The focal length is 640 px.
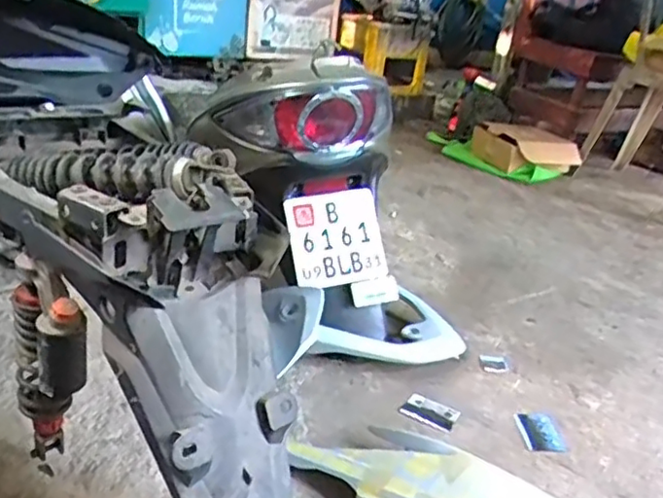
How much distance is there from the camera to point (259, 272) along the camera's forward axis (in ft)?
2.186

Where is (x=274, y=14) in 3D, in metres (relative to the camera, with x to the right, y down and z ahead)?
(-0.210, -0.868, 2.370)

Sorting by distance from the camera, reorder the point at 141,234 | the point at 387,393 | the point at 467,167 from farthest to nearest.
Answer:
the point at 467,167, the point at 387,393, the point at 141,234

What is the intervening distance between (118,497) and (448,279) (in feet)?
2.935

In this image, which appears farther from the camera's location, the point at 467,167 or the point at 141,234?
the point at 467,167

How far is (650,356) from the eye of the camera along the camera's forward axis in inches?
51.29

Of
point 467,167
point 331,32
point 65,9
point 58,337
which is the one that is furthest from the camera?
point 331,32

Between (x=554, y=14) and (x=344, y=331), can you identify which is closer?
(x=344, y=331)

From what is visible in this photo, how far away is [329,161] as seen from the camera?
1145mm

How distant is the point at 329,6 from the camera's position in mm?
2339

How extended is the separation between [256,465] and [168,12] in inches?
76.50

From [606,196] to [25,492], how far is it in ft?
6.246

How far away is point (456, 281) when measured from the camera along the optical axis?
148.7cm

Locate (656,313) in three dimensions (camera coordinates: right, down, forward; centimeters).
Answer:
(74.5, 14.8, 146.9)

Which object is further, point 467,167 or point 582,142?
point 582,142

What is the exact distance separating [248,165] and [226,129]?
7.7cm

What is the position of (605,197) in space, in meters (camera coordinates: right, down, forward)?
(0.903, -0.168, 2.115)

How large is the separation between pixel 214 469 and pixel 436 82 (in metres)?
2.197

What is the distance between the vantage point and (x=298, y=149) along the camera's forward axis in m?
1.106

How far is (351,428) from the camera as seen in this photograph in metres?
0.994

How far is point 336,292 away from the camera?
1.149 meters

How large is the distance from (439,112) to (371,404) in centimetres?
173.9

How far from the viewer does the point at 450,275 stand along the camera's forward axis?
150.1cm
